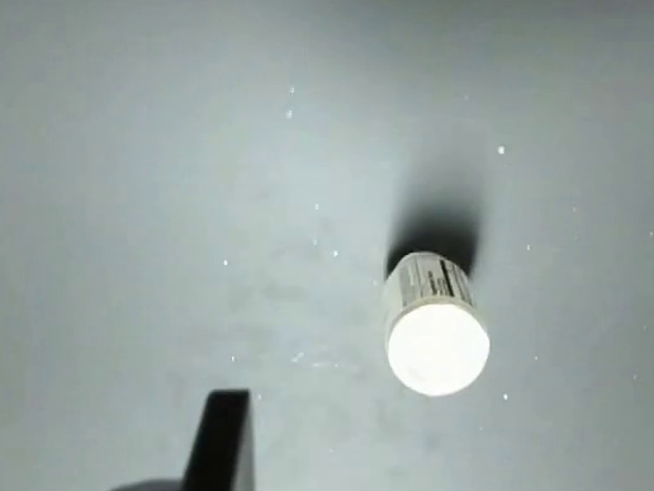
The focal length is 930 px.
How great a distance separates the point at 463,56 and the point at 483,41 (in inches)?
0.52

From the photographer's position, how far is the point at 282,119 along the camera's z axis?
527 mm

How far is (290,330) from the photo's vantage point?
559 mm

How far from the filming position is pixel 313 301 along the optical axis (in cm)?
55.3

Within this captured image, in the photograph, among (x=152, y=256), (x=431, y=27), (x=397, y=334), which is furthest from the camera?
(x=152, y=256)

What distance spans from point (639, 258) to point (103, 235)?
1.027 feet

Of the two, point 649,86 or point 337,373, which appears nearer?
point 649,86

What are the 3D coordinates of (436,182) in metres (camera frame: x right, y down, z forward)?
(0.062, -0.036, 0.533)

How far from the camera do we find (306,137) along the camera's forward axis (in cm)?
52.9

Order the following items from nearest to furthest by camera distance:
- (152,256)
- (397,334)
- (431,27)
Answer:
(397,334) < (431,27) < (152,256)

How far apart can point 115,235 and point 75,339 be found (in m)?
0.07

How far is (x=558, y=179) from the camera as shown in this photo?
531 millimetres

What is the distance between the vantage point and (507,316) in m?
0.55

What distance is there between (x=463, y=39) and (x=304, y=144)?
0.338ft

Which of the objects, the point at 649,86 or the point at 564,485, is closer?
the point at 649,86

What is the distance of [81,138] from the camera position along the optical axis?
533 mm

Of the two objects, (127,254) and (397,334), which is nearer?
(397,334)

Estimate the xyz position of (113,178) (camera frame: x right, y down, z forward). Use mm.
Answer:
(-122, -38, 539)

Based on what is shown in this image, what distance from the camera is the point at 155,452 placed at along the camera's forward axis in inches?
22.95

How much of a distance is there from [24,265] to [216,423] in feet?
1.48

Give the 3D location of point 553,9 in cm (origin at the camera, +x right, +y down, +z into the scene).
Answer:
(12.1, -12.5, 50.7)

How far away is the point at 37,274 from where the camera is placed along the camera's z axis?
55.5cm

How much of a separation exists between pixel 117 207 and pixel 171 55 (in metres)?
0.09
